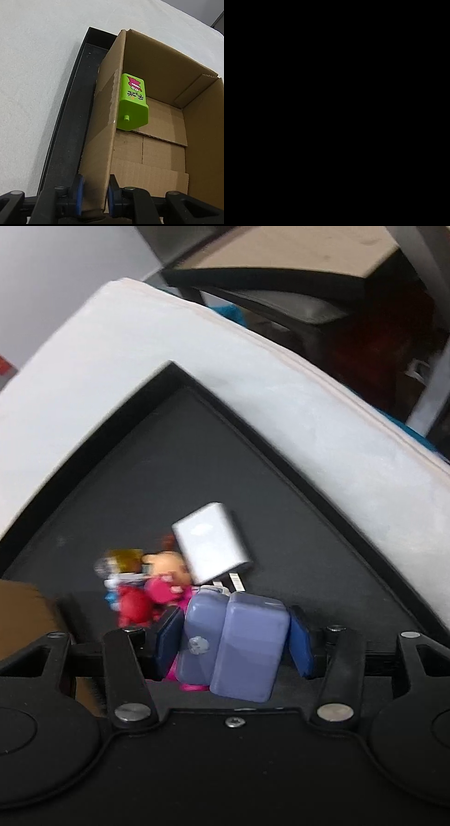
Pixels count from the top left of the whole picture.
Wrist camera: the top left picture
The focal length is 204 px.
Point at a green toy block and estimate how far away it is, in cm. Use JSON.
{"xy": [133, 101], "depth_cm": 20.0}
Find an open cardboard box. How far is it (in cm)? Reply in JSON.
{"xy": [210, 134], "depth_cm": 22.0}
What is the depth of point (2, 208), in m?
0.078
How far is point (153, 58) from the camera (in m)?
0.221
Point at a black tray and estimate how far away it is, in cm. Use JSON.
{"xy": [64, 123], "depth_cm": 23.1}
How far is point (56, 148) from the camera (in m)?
0.214
